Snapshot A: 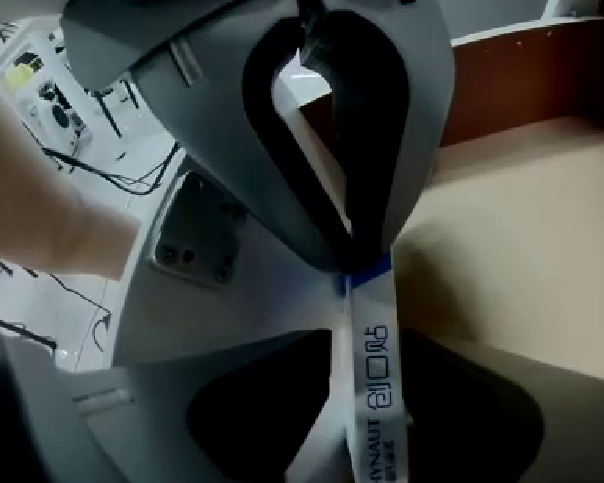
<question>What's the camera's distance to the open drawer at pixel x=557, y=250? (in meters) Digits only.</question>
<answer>0.105</answer>
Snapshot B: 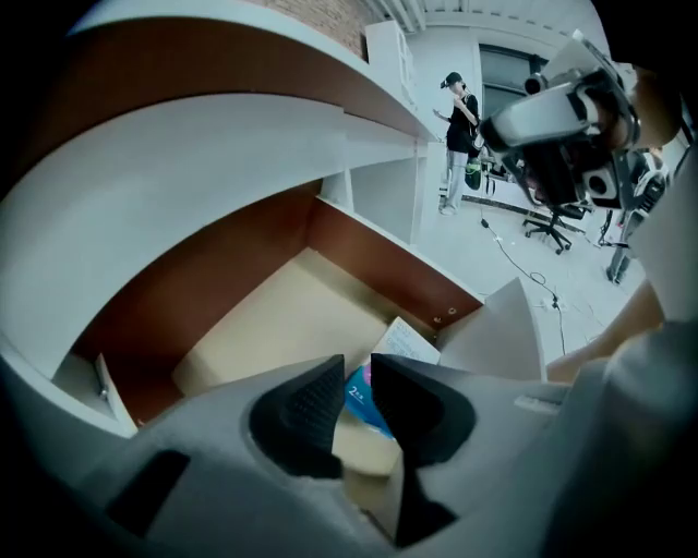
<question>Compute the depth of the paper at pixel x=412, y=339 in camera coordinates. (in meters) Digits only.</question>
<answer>0.215</answer>
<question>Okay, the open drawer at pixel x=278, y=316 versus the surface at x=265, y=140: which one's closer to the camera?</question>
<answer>surface at x=265, y=140</answer>
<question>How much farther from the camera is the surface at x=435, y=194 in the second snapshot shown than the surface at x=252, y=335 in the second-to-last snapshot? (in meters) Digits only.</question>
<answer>1.072</answer>
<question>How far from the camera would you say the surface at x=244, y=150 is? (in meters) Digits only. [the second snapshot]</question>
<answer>0.082</answer>
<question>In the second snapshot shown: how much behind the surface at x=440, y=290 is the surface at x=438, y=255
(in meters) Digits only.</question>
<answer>0.997</answer>
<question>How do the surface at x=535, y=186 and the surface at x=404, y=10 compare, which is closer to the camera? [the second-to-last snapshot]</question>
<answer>surface at x=404, y=10</answer>
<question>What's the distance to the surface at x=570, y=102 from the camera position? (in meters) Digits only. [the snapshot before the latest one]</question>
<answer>0.107</answer>
